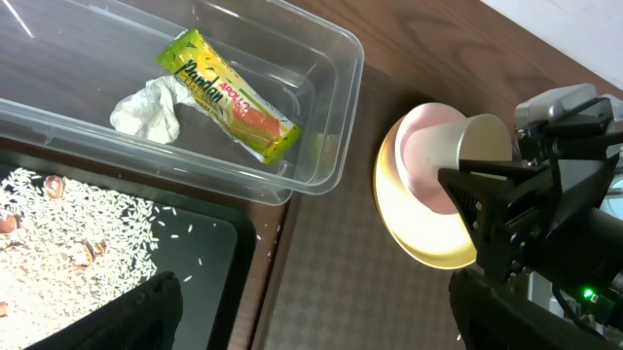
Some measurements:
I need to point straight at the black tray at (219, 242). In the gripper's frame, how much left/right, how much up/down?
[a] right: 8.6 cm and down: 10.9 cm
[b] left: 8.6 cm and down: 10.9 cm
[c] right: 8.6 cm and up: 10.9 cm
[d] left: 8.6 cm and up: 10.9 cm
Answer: [b] left: 8.6 cm and down: 10.9 cm
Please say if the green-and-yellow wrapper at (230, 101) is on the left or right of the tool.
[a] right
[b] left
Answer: [b] left
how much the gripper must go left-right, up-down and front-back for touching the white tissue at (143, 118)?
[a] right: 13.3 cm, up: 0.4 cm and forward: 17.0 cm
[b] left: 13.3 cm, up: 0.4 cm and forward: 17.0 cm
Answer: [b] left: 13.3 cm, up: 0.4 cm and forward: 17.0 cm
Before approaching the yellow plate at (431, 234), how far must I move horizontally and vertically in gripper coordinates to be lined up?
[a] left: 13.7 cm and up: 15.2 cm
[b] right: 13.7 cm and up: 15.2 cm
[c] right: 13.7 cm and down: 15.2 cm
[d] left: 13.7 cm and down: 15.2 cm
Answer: [c] right: 13.7 cm and down: 15.2 cm
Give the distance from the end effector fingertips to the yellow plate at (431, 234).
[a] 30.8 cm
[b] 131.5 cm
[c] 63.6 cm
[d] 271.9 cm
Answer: [a] 30.8 cm
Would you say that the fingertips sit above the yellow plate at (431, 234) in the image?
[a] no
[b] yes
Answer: [a] no
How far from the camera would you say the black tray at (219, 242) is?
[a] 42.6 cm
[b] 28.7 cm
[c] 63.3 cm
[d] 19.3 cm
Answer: [b] 28.7 cm
